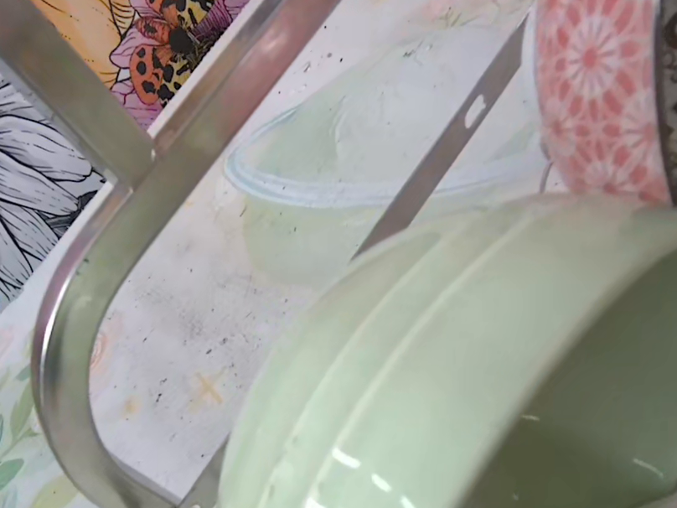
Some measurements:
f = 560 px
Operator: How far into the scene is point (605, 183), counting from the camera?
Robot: 125 mm.
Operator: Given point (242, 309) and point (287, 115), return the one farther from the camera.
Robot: Point (287, 115).
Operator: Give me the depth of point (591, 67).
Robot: 118 mm.
